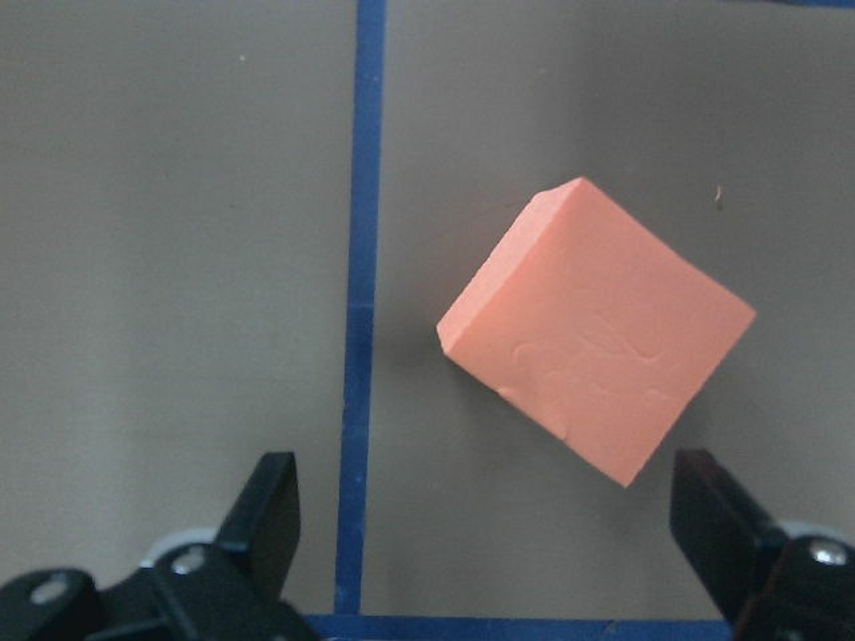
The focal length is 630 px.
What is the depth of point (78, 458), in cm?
22.6
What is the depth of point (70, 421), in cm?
22.5
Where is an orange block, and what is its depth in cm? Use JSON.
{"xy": [592, 327], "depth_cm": 16.7}
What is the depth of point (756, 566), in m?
0.107
